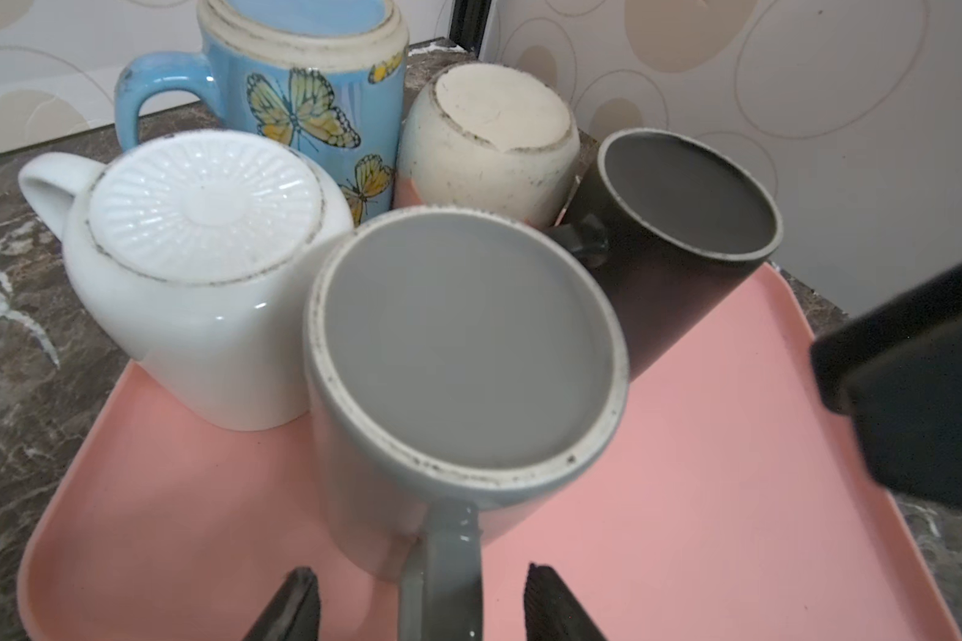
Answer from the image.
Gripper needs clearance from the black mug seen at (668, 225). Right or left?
left
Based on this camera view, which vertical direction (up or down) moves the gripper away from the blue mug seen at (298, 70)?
down
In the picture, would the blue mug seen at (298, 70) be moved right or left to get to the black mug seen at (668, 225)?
right
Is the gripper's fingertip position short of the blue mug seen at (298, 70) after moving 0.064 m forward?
yes
